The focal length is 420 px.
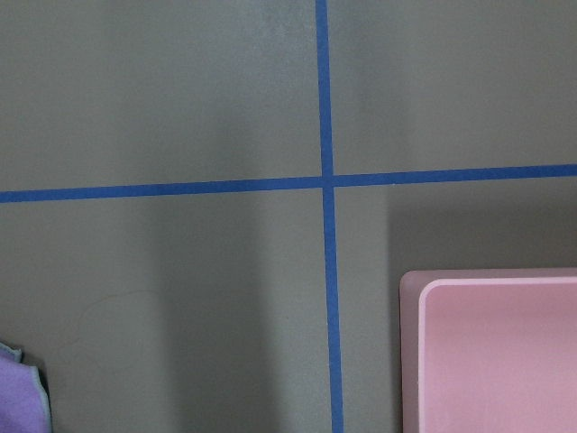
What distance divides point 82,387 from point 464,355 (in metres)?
0.34

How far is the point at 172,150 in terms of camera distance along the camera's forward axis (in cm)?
37.1

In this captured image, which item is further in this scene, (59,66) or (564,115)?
(59,66)

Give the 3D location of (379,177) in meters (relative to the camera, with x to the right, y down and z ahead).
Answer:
(0.077, -0.033, 0.361)

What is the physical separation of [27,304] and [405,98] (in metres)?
0.39

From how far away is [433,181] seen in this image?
358 millimetres

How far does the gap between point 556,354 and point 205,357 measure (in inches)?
11.83

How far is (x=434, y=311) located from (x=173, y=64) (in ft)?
1.03

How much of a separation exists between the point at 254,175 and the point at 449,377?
241 mm

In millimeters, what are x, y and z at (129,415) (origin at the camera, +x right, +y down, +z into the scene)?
(-144, 180, 375)

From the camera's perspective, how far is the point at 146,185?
14.64 inches

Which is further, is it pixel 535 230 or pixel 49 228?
pixel 49 228

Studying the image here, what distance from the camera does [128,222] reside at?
1.225ft

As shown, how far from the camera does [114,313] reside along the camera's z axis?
1.230 feet

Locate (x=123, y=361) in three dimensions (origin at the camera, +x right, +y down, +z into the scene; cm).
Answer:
(-14.9, 13.1, 37.5)

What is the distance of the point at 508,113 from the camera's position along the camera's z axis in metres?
0.35

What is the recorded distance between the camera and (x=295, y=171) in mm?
365

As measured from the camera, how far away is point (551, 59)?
1.155 feet

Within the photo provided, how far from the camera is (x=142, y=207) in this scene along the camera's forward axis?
37.3 cm

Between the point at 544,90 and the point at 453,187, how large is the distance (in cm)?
11.1

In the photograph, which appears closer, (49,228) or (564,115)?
(564,115)
